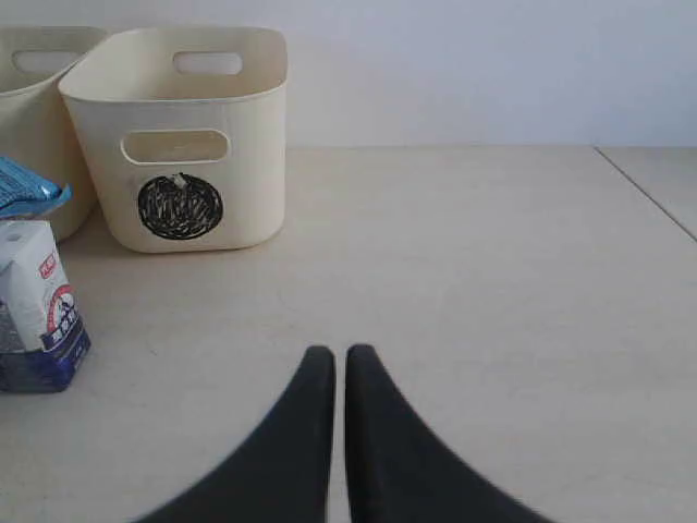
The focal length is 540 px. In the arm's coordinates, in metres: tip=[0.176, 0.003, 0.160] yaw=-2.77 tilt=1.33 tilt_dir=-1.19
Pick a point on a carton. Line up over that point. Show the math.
Carton: at (38, 305)
Where the gripper would land: below the image
Offset right in the image: about -0.180 m
Offset up in the image: about 0.159 m
Image right, in the arm's axes = (cos(yaw), sin(yaw)) = (cos(-2.77), sin(-2.77)) = (-0.932, -0.363)
Image up, in the arm's axes = (-sin(yaw), cos(yaw)) = (0.363, -0.932)
Move = offset right * image right + offset up * image up = -0.180 * (-0.932, -0.363) + 0.159 * (0.363, -0.932) = (0.225, -0.083) m
Target = tip + move = (0.176, 0.003) + (0.225, -0.083) = (0.401, -0.080) m
Distance to move = sqrt(0.225^2 + (-0.083)^2) = 0.240 m
Already lined up (within 0.02 m)? 0.240 >= 0.02, so no
